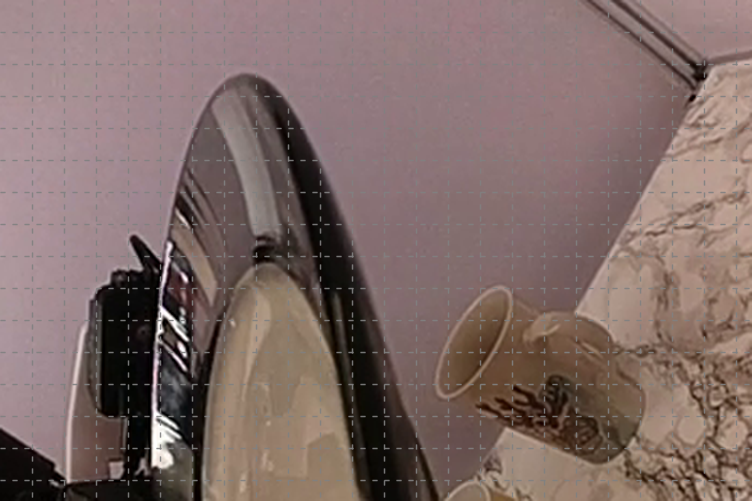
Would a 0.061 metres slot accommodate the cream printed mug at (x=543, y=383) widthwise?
no
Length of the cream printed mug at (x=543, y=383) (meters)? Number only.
0.158
